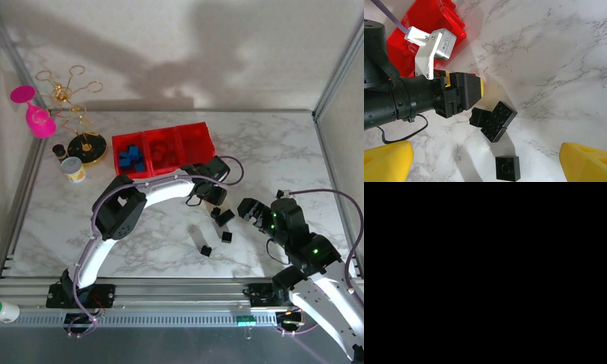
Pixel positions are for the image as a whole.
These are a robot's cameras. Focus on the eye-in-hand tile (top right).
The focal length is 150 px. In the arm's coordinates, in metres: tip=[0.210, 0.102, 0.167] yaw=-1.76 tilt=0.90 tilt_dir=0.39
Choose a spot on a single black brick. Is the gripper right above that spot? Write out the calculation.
Single black brick: pixel (507, 167)
Spot straight below the gripper: (548, 142)
Error right in the image: about -0.055 m
Error up in the image: about -0.037 m
Image right, in the arm's axes = (cos(yaw), sin(yaw)) = (cos(-1.76), sin(-1.76)) = (-0.188, -0.982)
Image up, in the arm's axes = (-sin(yaw), cos(yaw)) = (0.982, -0.188)
Move = error right * image right + error up * image up = -0.055 * (-0.188, -0.982) + (-0.037) * (0.982, -0.188) = (-0.026, 0.061) m
Goal = tip + move = (0.210, 0.102) + (-0.026, 0.061) = (0.184, 0.163) m
Length of the move = sqrt((-0.026)^2 + 0.061^2) = 0.066 m
Lined up (within 0.02 m)? 0.066 >= 0.02, so no
